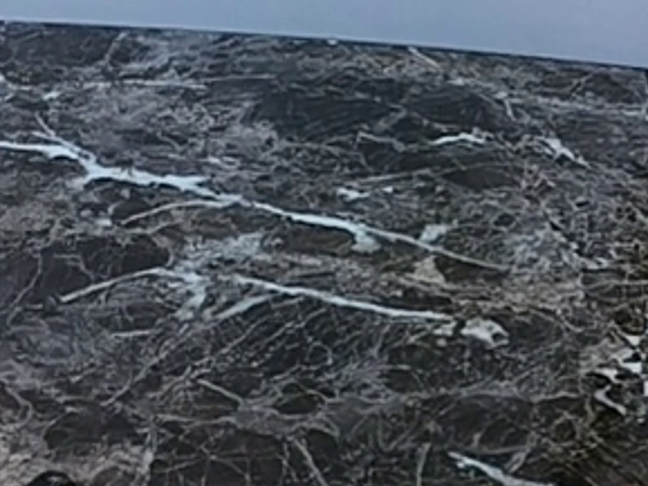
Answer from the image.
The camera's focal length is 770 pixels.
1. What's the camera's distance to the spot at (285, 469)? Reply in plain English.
The distance from the camera to the spot at (285, 469) is 234mm.
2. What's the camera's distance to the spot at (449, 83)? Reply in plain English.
The distance from the camera to the spot at (449, 83) is 408mm.
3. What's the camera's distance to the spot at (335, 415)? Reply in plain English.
The distance from the camera to the spot at (335, 415) is 249mm.
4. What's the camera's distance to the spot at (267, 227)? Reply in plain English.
The distance from the camera to the spot at (267, 227) is 320mm.
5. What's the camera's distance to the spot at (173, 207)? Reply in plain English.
The distance from the camera to the spot at (173, 207) is 327mm.
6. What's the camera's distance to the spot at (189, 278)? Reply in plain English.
The distance from the camera to the spot at (189, 278) is 297mm.
